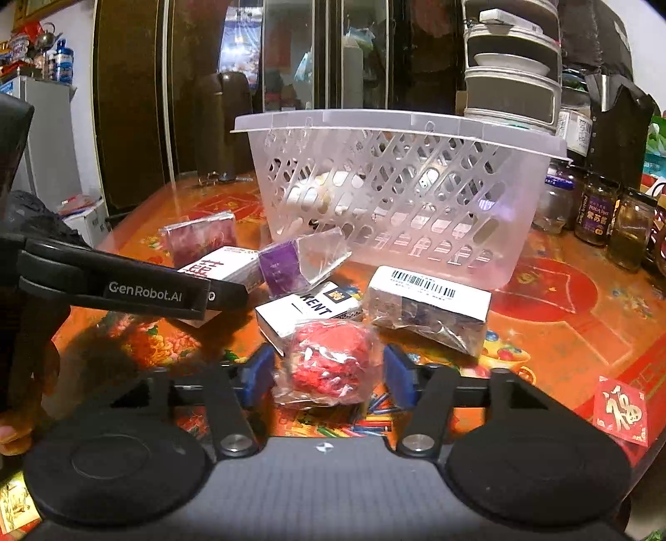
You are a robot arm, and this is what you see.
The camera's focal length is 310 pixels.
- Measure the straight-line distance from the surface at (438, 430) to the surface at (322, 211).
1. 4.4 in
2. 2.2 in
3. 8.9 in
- 3
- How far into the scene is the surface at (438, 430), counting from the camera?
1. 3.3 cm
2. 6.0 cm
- 2
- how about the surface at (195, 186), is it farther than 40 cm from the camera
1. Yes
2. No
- 1
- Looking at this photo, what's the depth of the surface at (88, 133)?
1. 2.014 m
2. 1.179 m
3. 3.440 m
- 2
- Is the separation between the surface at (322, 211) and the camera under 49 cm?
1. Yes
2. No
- 1
